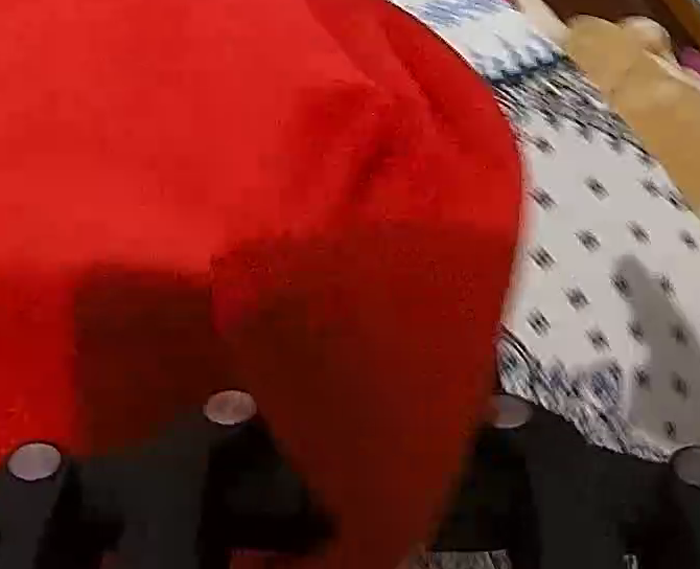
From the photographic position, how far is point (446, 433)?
0.093 metres

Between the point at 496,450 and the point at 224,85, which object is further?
the point at 224,85

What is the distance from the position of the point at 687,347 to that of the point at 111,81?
212 mm

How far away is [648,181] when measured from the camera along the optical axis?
0.235m

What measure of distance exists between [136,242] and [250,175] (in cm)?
2.8

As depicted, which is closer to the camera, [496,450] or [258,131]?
[496,450]

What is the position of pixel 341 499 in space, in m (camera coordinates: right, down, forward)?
(-0.001, 0.030, 0.085)

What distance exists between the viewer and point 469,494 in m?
0.086

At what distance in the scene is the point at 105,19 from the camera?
0.131 metres

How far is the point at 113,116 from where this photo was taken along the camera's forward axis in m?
0.129

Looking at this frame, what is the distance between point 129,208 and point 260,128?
1.31 inches

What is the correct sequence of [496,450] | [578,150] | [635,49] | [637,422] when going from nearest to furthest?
[496,450] → [637,422] → [578,150] → [635,49]

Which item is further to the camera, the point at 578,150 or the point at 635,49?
the point at 635,49

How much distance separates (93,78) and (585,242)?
17.3 cm

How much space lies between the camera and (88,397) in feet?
0.397

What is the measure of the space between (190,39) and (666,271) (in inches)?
7.40

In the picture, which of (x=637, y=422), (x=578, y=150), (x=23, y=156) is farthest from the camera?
(x=578, y=150)

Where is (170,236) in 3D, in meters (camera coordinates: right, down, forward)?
(-0.036, -0.009, 0.126)

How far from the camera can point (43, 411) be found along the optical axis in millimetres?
119

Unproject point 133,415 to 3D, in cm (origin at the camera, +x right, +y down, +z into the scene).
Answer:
(-4.3, 2.8, 12.3)

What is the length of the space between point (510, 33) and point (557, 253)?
107mm

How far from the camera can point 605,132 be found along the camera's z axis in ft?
0.790

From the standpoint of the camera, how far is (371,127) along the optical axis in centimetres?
13.5
